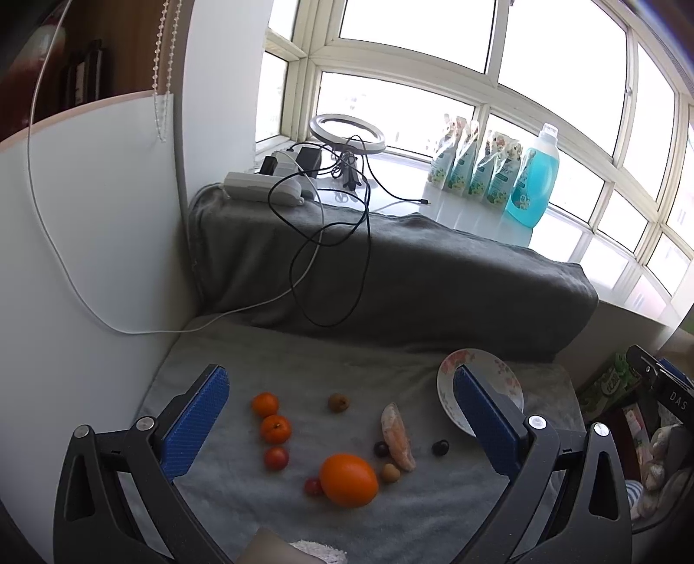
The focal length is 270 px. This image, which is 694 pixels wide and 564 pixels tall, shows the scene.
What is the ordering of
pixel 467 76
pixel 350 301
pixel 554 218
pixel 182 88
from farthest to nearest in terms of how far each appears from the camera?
pixel 554 218 → pixel 467 76 → pixel 350 301 → pixel 182 88

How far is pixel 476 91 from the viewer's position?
729 mm

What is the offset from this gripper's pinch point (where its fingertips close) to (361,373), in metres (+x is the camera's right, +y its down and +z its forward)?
(0.033, 0.105, 0.290)

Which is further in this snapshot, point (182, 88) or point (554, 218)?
point (554, 218)

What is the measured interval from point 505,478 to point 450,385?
0.650ft

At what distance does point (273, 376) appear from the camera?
39.0 cm

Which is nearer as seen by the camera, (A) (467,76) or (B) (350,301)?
(B) (350,301)

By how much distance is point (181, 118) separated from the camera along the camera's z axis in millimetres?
279

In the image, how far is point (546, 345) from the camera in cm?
46.1

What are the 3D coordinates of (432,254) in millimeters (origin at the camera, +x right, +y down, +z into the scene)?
(134, -50, 377)

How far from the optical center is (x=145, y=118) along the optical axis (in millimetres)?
217

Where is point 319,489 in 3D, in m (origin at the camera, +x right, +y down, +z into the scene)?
(-0.027, 0.248, 0.259)

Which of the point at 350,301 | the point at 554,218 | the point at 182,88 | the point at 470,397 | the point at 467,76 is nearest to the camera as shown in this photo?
the point at 470,397

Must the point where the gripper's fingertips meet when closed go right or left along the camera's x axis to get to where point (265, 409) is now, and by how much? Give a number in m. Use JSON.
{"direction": "left", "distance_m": 0.104}

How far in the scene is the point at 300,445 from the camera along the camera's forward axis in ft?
1.031

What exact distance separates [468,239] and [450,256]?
3.11 inches

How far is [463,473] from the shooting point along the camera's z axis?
0.293m

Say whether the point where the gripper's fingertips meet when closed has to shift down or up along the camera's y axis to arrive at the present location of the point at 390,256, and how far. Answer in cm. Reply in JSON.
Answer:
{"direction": "up", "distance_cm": 8.1}

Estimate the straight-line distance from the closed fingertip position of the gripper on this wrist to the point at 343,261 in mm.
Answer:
276

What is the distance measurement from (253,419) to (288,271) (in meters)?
0.234

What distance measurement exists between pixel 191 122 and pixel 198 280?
275mm

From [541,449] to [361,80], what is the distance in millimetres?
1169

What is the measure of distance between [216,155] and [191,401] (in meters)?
0.477

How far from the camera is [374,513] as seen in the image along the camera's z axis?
246 mm

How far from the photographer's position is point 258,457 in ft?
0.947

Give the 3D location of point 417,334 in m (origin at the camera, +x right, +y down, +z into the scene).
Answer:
(0.139, 0.086, 0.475)

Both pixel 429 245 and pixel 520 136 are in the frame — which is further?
pixel 520 136
